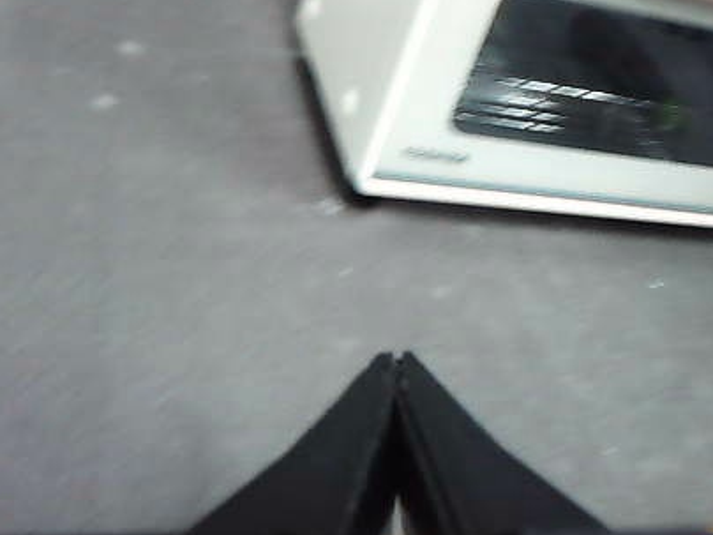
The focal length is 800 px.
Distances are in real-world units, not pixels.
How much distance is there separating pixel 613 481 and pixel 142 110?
0.341 meters

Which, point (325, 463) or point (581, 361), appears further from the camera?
point (581, 361)

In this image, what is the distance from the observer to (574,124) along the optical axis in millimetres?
456

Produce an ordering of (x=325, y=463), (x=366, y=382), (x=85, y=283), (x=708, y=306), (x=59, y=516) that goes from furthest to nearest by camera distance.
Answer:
1. (x=708, y=306)
2. (x=85, y=283)
3. (x=59, y=516)
4. (x=366, y=382)
5. (x=325, y=463)

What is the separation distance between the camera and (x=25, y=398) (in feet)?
1.057

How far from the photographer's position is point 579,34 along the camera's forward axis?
1.345ft

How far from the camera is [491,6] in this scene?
38.7cm

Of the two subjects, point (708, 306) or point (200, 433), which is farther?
point (708, 306)

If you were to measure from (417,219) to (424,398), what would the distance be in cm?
38.3

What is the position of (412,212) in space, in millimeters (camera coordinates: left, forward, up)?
(-35, 495, 34)

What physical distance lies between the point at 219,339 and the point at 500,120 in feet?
0.641

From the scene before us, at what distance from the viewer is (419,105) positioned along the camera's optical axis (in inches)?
16.54

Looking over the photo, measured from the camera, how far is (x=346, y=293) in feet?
1.379

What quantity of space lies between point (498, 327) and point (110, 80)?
0.944ft

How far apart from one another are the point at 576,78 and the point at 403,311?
16.0 centimetres

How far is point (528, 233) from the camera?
0.515 meters

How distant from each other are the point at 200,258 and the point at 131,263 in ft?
0.112

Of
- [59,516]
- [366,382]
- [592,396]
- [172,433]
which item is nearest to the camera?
[366,382]

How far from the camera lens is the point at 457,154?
450 mm

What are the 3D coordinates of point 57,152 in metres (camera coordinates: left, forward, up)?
(0.162, 0.441, 0.063)

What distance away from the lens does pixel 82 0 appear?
0.578 meters

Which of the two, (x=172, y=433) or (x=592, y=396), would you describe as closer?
(x=172, y=433)

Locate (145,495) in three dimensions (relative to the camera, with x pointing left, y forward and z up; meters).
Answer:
(0.077, 0.306, -0.084)
